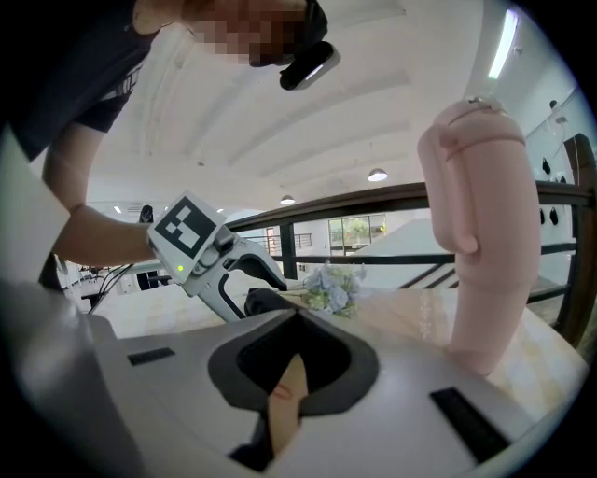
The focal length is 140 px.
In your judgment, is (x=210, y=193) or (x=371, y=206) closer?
(x=371, y=206)

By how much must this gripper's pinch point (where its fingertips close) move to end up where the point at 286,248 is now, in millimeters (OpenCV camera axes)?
(-60, -10, 582)

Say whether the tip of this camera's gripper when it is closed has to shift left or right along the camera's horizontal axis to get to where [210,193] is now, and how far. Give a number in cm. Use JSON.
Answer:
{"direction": "left", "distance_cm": 352.5}

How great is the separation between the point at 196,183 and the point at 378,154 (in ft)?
22.081

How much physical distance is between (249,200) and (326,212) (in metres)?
6.162

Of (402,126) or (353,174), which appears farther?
(353,174)

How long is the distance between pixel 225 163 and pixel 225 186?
891 mm

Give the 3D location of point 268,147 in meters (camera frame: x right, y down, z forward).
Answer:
(-1.051, -3.050, 4.031)

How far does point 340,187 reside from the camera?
6.884 meters

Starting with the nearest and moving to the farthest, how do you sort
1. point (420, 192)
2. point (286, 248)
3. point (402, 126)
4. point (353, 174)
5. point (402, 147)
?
point (420, 192) < point (286, 248) < point (402, 126) < point (402, 147) < point (353, 174)

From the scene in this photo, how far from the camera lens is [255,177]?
5.689 meters

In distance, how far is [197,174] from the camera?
4119 mm

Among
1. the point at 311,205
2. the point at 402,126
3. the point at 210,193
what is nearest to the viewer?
the point at 311,205

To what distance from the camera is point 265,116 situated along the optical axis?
9.158 ft

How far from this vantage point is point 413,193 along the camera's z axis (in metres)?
0.358

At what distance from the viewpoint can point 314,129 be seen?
3.365m

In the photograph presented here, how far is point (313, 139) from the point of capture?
3.821 metres

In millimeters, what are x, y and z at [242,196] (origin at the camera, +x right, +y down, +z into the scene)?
(-2499, -1907, 5710)

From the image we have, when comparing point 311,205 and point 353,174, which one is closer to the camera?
point 311,205

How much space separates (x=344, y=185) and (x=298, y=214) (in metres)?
7.099

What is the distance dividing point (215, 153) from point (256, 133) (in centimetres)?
169.1

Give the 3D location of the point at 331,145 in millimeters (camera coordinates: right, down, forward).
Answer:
(1030, -3134, 4045)

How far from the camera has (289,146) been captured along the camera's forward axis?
4.098 meters

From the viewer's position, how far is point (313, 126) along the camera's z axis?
10.705 feet

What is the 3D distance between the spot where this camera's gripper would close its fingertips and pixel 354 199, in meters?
0.454

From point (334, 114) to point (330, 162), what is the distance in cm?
227.1
